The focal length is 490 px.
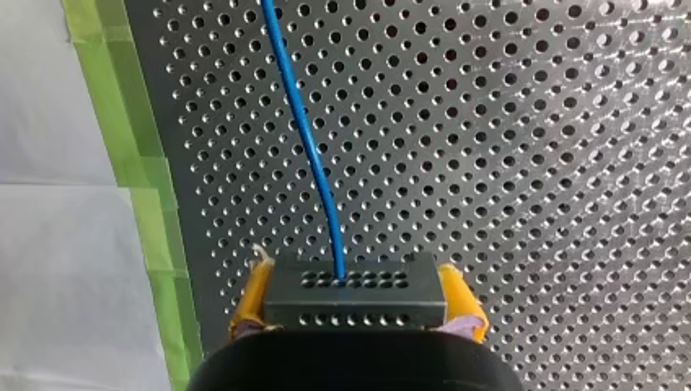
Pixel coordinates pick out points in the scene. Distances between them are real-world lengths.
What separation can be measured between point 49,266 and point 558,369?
486 millimetres

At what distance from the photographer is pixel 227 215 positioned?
42.0cm

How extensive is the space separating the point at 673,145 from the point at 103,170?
0.445m

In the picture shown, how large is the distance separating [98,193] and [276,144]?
0.171 metres

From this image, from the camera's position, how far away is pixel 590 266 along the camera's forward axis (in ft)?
1.280

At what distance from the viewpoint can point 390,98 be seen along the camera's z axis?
0.362 m

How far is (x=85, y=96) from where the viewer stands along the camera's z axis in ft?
1.305

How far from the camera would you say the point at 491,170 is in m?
0.372

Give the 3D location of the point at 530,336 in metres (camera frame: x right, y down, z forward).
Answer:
(0.158, 0.110, 0.426)

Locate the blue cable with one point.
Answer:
(310, 139)

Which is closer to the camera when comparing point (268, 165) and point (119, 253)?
point (268, 165)

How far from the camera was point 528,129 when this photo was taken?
0.356 meters

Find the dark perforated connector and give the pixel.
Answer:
(356,298)

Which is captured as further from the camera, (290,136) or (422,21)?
(290,136)

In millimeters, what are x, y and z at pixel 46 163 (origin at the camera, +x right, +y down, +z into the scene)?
(-262, -40, 429)

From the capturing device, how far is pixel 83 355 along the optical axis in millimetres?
525

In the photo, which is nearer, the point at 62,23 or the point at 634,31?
the point at 634,31

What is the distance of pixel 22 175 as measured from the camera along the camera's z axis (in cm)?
43.9

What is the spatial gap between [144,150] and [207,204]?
6.7cm
